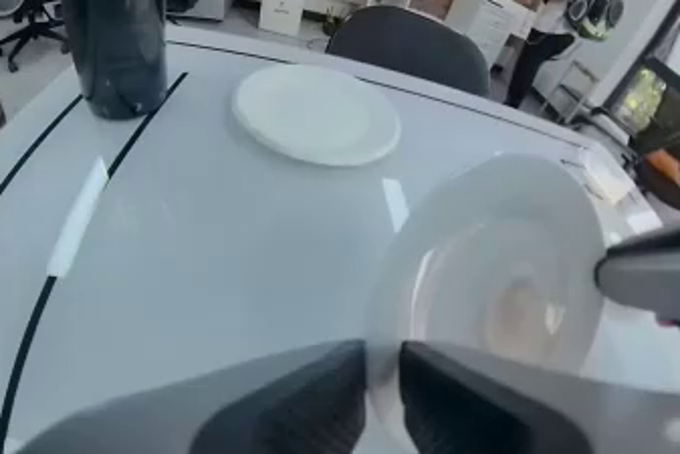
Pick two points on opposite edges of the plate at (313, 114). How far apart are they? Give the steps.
True size ~ 15.0 cm
Opposite edges: (234, 94), (399, 135)
Apparent size = sqrt((399 - 234)**2 + (135 - 94)**2) = 170 px
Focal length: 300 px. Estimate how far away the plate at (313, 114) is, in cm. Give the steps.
Depth = focal length * true size / apparent size = 300 * 15.0 / 170 = 26.5 cm
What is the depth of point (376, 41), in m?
0.697
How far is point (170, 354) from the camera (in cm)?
11.6
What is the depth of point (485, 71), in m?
0.751
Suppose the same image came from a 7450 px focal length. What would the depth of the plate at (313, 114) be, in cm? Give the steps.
Depth = focal length * true size / apparent size = 7450 * 15.0 / 170 = 657.4 cm
